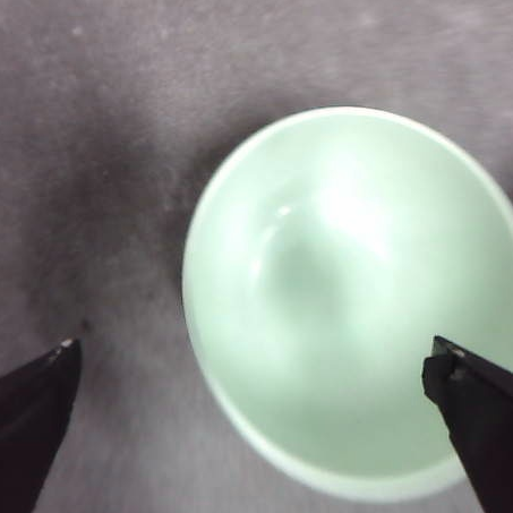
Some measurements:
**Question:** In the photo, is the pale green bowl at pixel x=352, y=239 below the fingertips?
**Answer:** no

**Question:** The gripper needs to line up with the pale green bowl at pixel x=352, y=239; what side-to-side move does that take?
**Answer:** 4.5 centimetres right

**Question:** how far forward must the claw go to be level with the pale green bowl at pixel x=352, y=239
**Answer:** 11.1 centimetres

